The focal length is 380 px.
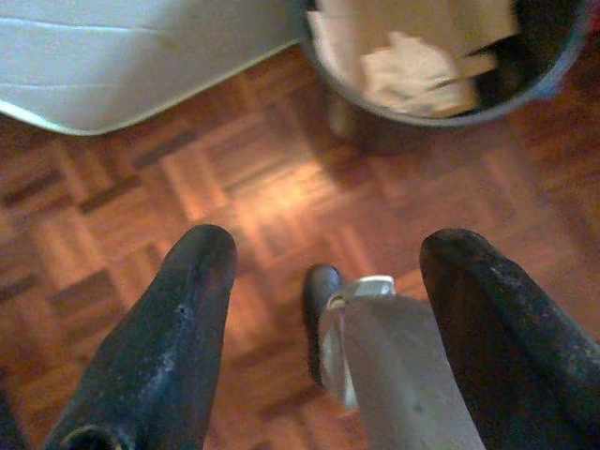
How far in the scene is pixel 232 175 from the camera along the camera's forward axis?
624mm

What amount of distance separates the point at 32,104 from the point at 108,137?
160 millimetres

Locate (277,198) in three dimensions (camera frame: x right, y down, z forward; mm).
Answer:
(-38, -53, 627)

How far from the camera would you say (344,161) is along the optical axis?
0.621 metres

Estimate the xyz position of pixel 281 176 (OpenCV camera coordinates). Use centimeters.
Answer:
(-3.2, -8.9, 62.6)

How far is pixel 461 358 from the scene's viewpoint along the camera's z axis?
0.269 feet

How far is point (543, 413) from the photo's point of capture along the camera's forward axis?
0.189 ft

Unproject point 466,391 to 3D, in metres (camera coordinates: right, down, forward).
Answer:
(0.035, 0.034, 0.080)

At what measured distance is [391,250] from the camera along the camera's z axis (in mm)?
626

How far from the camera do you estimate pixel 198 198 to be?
0.623 metres

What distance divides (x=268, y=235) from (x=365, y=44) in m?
0.321

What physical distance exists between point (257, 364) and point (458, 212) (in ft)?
1.369

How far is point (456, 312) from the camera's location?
0.084 meters

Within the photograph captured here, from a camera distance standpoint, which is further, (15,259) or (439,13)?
(15,259)

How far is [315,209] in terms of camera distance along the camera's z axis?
625 millimetres

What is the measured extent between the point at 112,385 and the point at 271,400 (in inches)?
24.53

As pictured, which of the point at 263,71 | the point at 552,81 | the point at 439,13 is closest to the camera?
the point at 552,81

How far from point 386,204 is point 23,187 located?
621 millimetres

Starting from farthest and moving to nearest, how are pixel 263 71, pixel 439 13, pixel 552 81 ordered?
pixel 263 71, pixel 439 13, pixel 552 81

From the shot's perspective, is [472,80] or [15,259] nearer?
[472,80]

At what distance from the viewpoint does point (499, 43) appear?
1.475ft

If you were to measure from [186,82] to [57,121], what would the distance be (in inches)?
7.69
